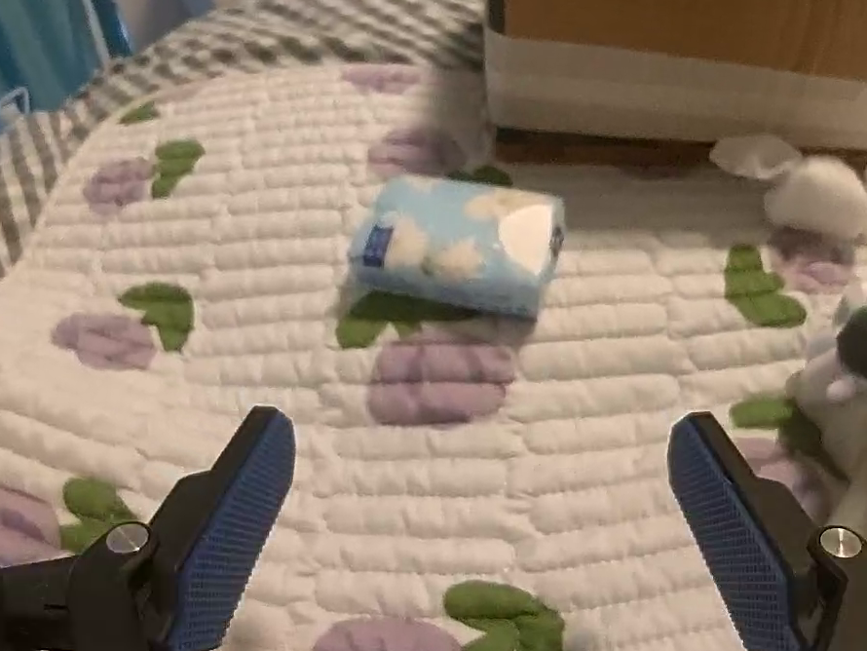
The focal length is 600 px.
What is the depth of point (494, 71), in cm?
25.7
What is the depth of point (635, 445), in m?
0.187
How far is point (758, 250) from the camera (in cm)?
24.2
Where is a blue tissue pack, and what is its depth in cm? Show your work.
Location: (456, 246)
Opposite edges: (357, 229), (556, 260)
Size in pixels = sqrt((556 - 357)^2 + (260 - 229)^2) = 201 px
Physical size ≈ 7.5 cm
Depth = focal length * physical size / size in pixels = 600 * 7.5 / 201 = 22.4 cm
